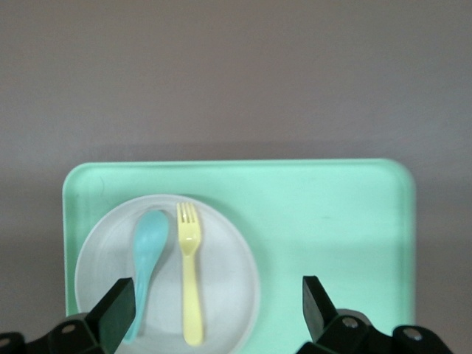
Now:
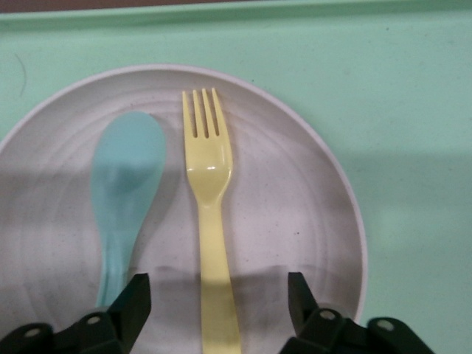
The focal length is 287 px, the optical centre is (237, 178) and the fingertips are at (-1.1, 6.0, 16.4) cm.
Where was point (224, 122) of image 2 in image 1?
[196, 216]
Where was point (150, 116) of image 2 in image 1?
[162, 211]
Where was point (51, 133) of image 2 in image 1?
[116, 218]
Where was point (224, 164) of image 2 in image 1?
[196, 237]
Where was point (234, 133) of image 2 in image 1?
[202, 220]
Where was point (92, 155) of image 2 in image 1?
[133, 228]
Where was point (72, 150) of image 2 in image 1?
[124, 225]
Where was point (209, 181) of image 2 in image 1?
[188, 244]
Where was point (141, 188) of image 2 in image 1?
[156, 246]
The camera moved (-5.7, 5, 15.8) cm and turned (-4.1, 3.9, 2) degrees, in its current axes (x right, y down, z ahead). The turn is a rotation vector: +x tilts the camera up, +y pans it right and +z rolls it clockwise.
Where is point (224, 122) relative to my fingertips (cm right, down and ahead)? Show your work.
In image 1: (196, 216)
Lens distortion: small
Without the rotation = (196, 216) rotated by (4.1, -3.9, -2) degrees = (177, 197)
Parallax in y = 197 - 122 = 75 px
Pixels from centre = 197 - 178 = 19 px
Depth = (focal length · move down - pixels from centre · move ahead) / parallax = (287 · 5 - 19 · 15.8) / 75 = (1435 - 300.2) / 75 = 1134.8 / 75 = 15.1 cm
Right of the camera = (x - centre x) · depth / focal length = (224 - 237) · 15.1 / 287 = -0.7 cm
Down from the camera = (y - centre y) · depth / focal length = (122 - 178) · 15.1 / 287 = -2.9 cm
Offset = (right, down, depth) - fingertips = (-0.7, -2.9, 15.1) - (-1.1, 6.0, 16.4) = (0.4, -8.9, -1.3) cm
Between the fingers? no
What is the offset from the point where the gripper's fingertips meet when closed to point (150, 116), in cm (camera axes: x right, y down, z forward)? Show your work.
In image 1: (162, 211)
Lens distortion: small
Without the rotation = (162, 211) rotated by (4.1, -3.9, -2) degrees = (142, 194)
Parallax in y = 194 - 116 = 78 px
Pixels from centre = 194 - 178 = 16 px
Depth = (focal length · move down - pixels from centre · move ahead) / parallax = (287 · 5 - 16 · 15.8) / 78 = (1435 - 252.8) / 78 = 1182.2 / 78 = 15.2 cm
Right of the camera = (x - centre x) · depth / focal length = (150 - 237) · 15.2 / 287 = -4.6 cm
Down from the camera = (y - centre y) · depth / focal length = (116 - 178) · 15.2 / 287 = -3.3 cm
Offset = (right, down, depth) - fingertips = (-4.6, -3.3, 15.2) - (-1.1, 6.0, 16.4) = (-3.5, -9.3, -1.2) cm
Between the fingers? no
